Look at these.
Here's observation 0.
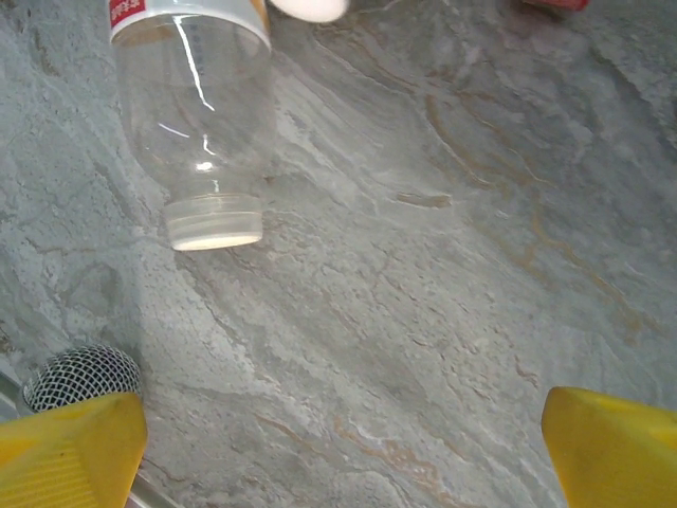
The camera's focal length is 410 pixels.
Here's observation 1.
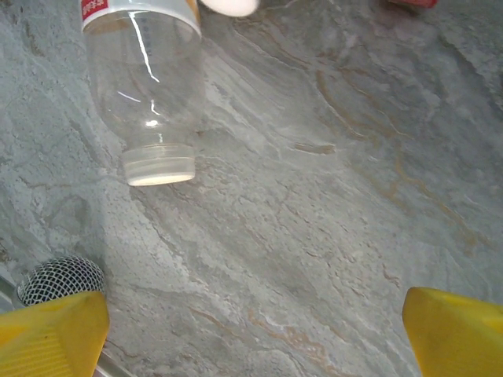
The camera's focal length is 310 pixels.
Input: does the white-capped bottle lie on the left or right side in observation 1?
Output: left
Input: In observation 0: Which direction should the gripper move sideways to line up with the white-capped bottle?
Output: left
